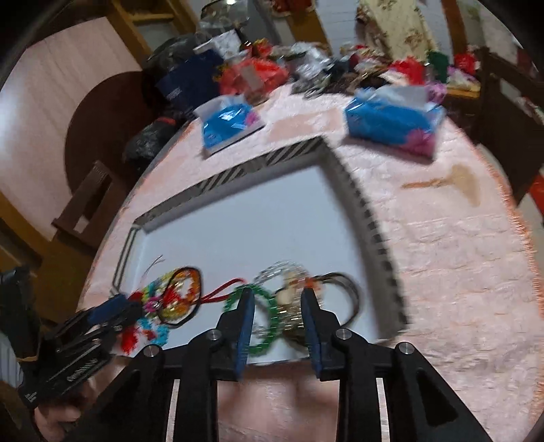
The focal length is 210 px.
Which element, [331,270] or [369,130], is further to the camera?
[369,130]

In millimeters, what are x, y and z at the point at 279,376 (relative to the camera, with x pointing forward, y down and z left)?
(136, 104, -5)

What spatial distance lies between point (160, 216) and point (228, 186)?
13.0cm

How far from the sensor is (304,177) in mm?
245

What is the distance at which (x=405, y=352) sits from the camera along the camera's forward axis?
6.0 cm

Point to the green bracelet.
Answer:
[273,319]

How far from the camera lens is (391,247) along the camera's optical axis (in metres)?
0.162

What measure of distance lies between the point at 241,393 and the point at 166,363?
0.108 meters

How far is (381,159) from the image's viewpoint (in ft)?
0.726

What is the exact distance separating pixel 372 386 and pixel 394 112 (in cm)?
27.6

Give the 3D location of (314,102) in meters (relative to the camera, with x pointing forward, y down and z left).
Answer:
(0.395, -0.317, -0.092)

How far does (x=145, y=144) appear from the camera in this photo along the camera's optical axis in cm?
71.5

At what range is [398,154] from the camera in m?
0.215

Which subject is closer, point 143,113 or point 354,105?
point 354,105

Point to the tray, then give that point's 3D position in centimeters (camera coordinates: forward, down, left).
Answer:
[245,218], at (24.5, -2.7, 3.4)

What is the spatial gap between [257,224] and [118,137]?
1.134m

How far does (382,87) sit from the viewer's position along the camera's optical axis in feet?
0.626

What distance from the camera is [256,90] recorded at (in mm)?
513

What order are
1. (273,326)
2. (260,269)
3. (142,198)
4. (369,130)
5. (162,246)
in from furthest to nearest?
(142,198) → (162,246) → (369,130) → (260,269) → (273,326)
